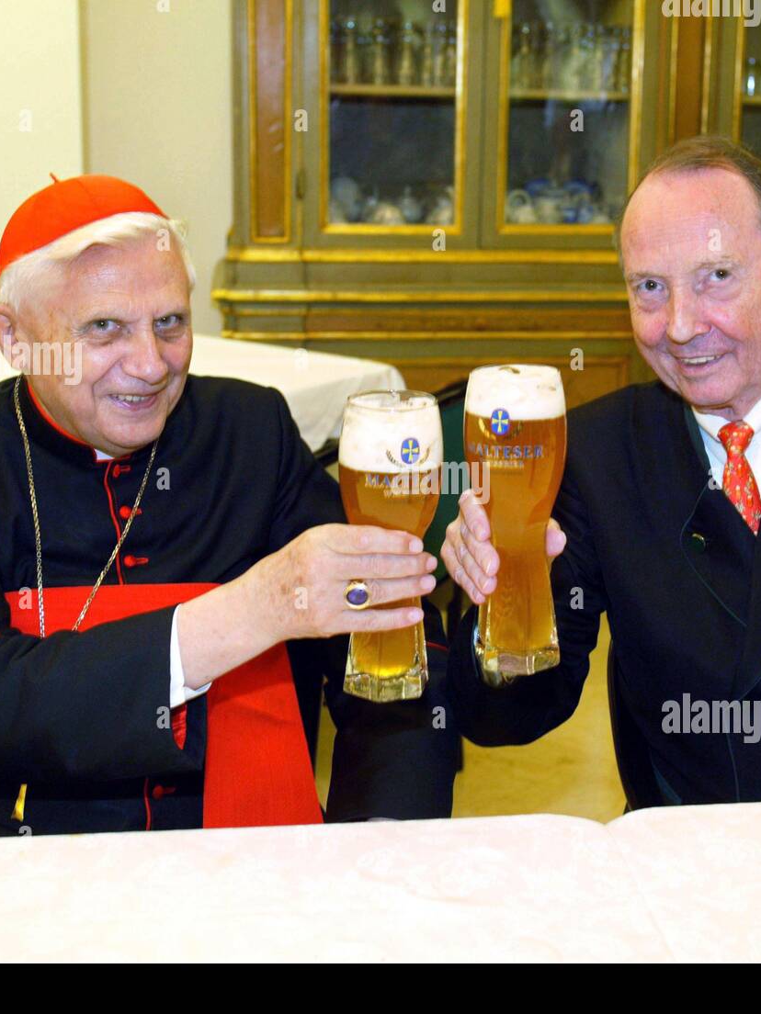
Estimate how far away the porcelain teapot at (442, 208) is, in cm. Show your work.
Edge pixels: (441, 186), (441, 226)
Real size ≈ 14.0 cm
Size in the image = 226 - 186 = 40 px
Focal length ≈ 1260 px
Distance from the camera = focal length · real size / size in the image = 1260 · 14.0 / 40 = 441.0 cm
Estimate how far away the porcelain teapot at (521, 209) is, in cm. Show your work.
Edge pixels: (521, 188), (521, 224)
Real size ≈ 12.8 cm
Size in the image = 224 - 188 = 36 px
Distance from the camera = focal length · real size / size in the image = 1260 · 12.8 / 36 = 448.0 cm
